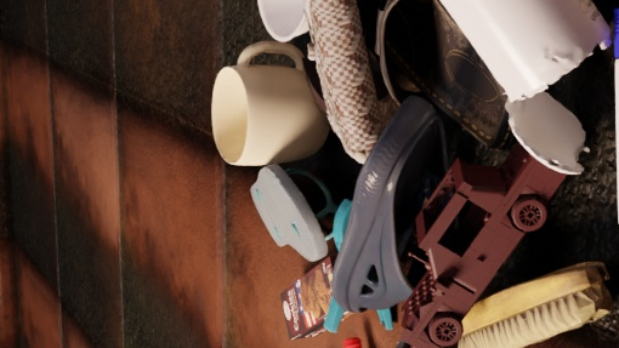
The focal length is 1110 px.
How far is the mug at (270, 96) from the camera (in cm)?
108.5
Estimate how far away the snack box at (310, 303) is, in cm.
111.8
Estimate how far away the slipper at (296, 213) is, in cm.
111.2
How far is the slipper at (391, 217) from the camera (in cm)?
87.3
